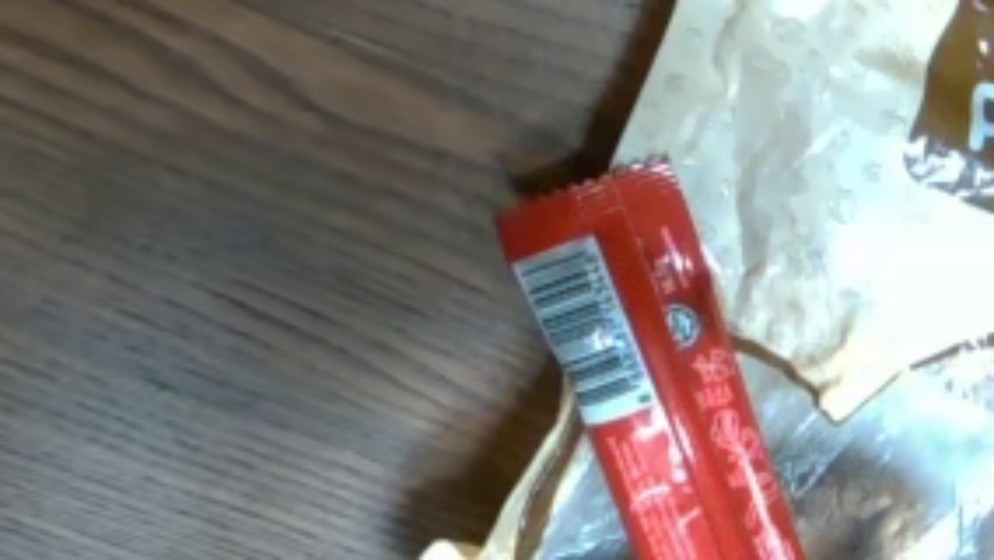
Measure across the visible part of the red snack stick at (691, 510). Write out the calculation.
Real size ≈ 2.7 cm
Endpoints: (631, 535), (774, 477)
Size in pixels = √((774 − 631)² + (535 − 477)²) = 154 px
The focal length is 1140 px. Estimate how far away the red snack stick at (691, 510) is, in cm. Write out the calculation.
Depth = focal length × real size ÷ size in pixels = 1140 × 2.7 ÷ 154 = 20.0 cm
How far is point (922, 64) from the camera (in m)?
0.192
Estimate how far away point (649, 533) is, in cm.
20.5
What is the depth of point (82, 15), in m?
0.210
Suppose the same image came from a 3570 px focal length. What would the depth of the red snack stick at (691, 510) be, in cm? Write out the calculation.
Depth = focal length × real size ÷ size in pixels = 3570 × 2.7 ÷ 154 = 62.6 cm
